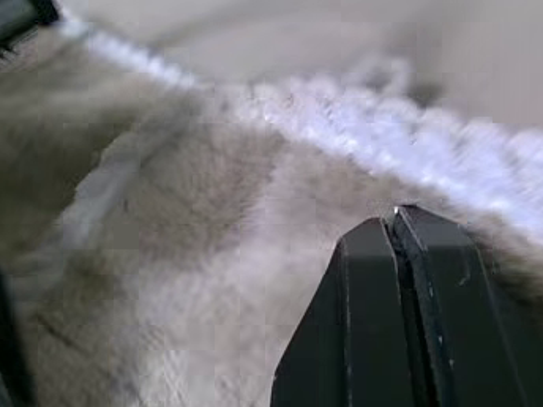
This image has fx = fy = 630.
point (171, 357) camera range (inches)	4.1
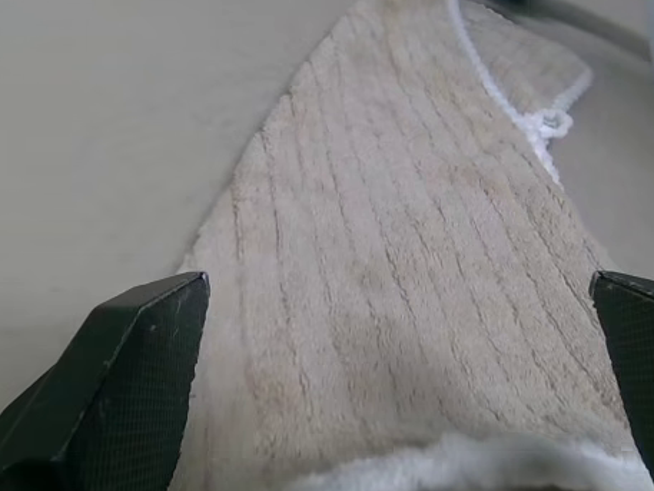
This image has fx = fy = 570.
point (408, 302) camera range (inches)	6.9
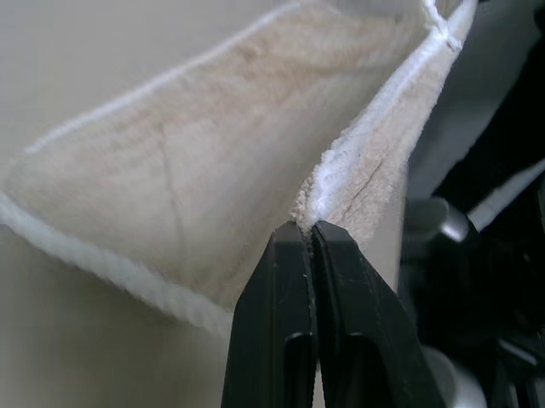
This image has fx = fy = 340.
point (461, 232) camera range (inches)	17.4
